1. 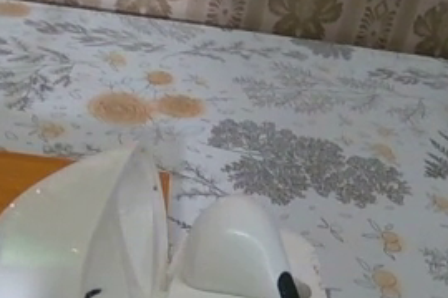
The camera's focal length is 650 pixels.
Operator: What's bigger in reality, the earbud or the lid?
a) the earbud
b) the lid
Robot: b)
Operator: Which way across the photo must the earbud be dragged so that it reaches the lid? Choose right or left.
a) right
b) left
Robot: b)
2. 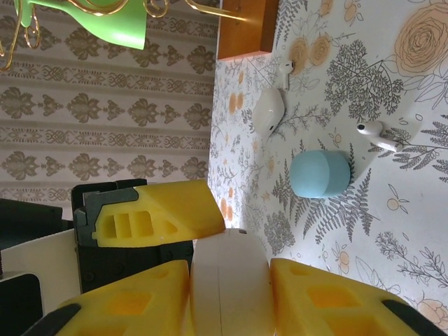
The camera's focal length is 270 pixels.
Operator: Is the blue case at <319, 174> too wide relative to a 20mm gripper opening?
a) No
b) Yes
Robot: b)
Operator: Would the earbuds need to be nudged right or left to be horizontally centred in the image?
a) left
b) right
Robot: a)
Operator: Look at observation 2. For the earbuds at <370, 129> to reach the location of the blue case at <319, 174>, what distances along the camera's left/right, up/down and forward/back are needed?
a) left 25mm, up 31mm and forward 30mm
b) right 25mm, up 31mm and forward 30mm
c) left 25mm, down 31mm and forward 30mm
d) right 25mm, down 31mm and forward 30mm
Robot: c)
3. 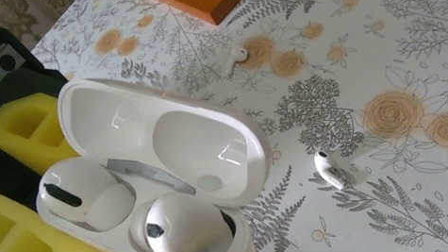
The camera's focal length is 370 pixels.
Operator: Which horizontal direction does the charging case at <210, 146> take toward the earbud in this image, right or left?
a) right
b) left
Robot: b)
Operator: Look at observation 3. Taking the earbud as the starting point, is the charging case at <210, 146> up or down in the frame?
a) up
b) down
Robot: a)
